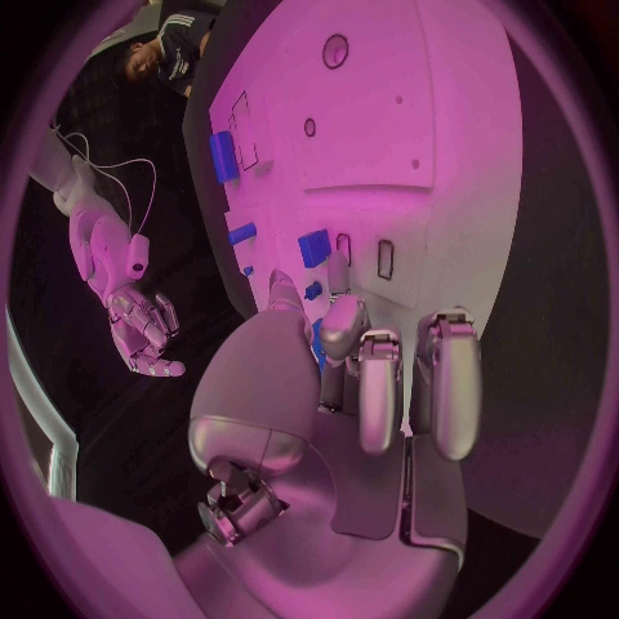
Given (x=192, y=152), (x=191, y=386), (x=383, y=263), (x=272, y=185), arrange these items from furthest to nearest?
(x=191, y=386)
(x=192, y=152)
(x=272, y=185)
(x=383, y=263)

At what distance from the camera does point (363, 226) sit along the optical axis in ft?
0.396

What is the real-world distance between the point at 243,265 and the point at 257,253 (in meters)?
0.072

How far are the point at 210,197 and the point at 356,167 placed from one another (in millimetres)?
428

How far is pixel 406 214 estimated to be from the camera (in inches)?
3.85

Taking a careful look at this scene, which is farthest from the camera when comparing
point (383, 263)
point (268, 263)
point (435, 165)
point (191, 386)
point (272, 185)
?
point (191, 386)

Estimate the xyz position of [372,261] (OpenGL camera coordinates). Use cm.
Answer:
(4.5, 3.0, -12.8)

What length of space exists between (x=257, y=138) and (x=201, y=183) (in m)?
0.386

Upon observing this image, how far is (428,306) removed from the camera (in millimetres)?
114

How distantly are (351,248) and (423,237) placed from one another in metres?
0.057

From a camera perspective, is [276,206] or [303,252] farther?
[276,206]

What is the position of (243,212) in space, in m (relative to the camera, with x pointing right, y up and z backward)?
(-0.106, 0.119, -0.239)

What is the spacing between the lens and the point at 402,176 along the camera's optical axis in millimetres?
85

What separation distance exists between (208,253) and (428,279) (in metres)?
1.018

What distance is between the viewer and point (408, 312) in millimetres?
130

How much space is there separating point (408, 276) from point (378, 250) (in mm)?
26

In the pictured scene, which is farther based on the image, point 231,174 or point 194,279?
point 194,279

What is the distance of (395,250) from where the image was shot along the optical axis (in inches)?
4.36

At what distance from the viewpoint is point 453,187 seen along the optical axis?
72mm

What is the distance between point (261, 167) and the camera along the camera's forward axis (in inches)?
7.10

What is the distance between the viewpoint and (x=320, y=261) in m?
0.144

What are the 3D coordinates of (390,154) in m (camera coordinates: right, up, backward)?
(0.046, 0.075, -0.083)

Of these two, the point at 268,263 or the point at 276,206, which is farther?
the point at 268,263
